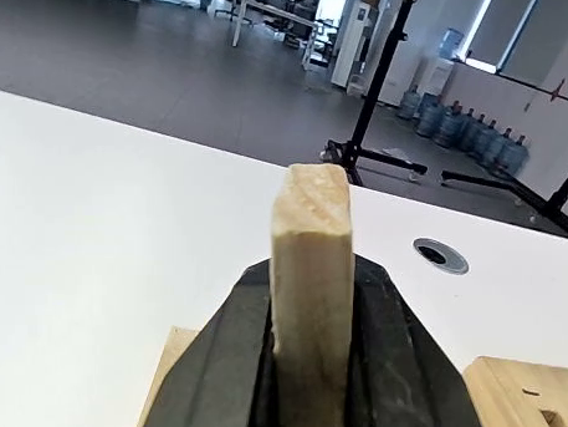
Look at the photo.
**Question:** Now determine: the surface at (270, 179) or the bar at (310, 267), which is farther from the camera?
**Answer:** The surface at (270, 179).

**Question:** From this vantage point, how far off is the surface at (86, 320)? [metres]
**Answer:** 0.206 metres.

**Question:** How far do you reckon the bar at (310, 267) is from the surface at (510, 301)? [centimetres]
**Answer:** 34.6 centimetres.

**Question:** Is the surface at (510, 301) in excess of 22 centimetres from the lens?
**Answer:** Yes.

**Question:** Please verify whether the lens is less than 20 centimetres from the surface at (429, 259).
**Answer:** No.

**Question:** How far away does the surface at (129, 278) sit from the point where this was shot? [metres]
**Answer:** 0.240 metres.

